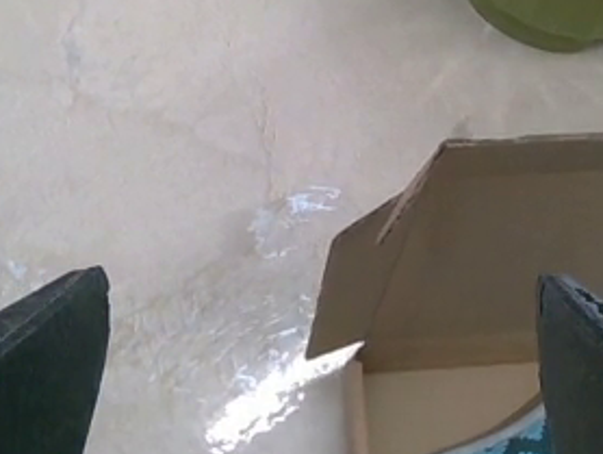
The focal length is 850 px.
Question: distance from camera to the surface at x=413, y=389?
A) 19 cm
B) 10 cm
C) 36 cm
Answer: C)

Question: Answer this for the image: the surface at x=445, y=77 closer to the camera than the surface at x=122, y=400?
A) Yes
B) No
Answer: B)

Question: Please verify whether the lens is less than 57 cm from the surface at x=209, y=450.
A) No
B) Yes
Answer: B)

Question: Which of these two is further from the camera: the surface at x=565, y=318, the surface at x=172, y=394?
A) the surface at x=565, y=318
B) the surface at x=172, y=394
Answer: B)

Question: Measure the surface at x=172, y=394 to the surface at x=565, y=318, straight line.
A) 105 cm
B) 52 cm
C) 13 cm
D) 26 cm
Answer: D)

Question: distance camera the surface at x=489, y=198
A) 51 cm
B) 23 cm
Answer: B)

Question: Now find how far the surface at x=445, y=77 is from the surface at x=489, y=198.
A) 20 cm
B) 3 cm
C) 5 cm
D) 10 cm
Answer: A)

